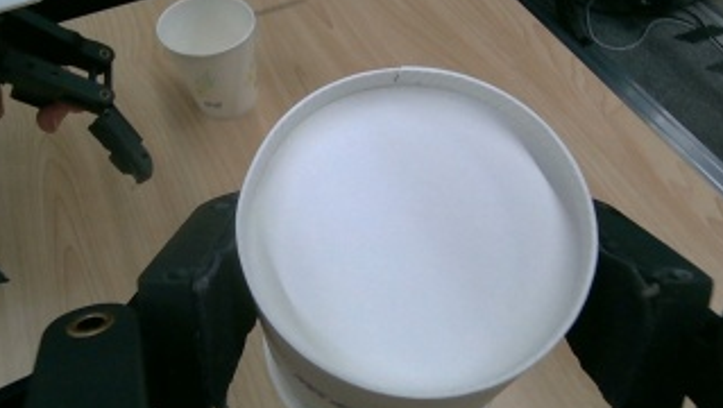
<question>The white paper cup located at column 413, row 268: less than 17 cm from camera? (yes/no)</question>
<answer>yes</answer>
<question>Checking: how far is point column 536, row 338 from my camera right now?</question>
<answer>7.3 cm from the camera.</answer>
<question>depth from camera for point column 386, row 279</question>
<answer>Maybe 7.8 cm.</answer>
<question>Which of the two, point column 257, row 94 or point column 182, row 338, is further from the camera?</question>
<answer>Point column 257, row 94.</answer>
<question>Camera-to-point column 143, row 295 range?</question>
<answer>Its depth is about 6.9 cm.</answer>
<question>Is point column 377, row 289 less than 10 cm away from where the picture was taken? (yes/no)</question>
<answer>yes</answer>
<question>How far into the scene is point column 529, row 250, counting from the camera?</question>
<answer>Maybe 8.0 cm.</answer>
